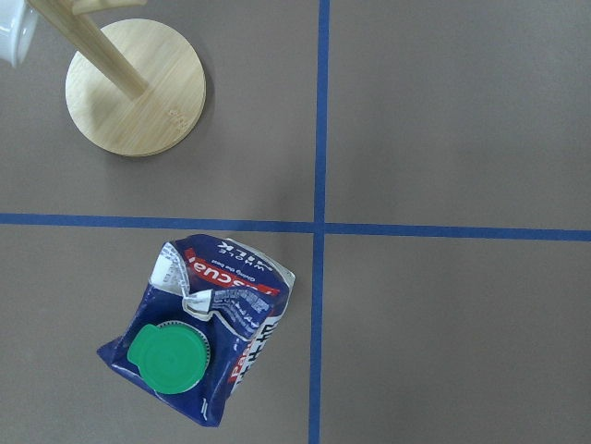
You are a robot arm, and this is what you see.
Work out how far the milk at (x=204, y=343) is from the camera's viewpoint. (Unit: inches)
8.0 in.
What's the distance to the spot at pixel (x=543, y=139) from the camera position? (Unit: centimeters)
39.9 cm.
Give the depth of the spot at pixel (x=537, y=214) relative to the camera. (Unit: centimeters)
39.5 cm.
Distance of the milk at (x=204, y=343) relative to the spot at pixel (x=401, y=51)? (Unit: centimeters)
32.9 cm.
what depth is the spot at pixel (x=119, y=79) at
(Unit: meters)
0.348 m.
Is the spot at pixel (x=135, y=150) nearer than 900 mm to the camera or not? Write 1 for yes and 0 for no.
1
